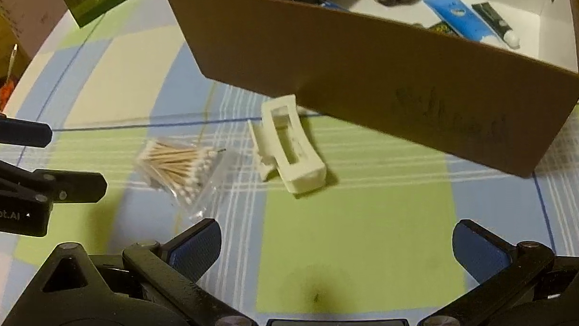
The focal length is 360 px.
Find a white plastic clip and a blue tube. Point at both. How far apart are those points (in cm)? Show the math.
White plastic clip: pixel (302, 172), depth: about 26.1 cm
Blue tube: pixel (458, 14), depth: about 37.2 cm
Difference across the image: about 23.1 cm
Depth difference = 37.2 - 26.1 = 11.1 cm
Distance = sqrt(difference across the image^2 + depth difference^2) = sqrt(23.1^2 + 11.1^2) = 25.6 cm
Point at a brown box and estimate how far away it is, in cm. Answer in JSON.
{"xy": [487, 105], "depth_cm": 22.4}
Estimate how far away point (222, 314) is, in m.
0.061
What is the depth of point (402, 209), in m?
0.265
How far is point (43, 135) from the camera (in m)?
0.211
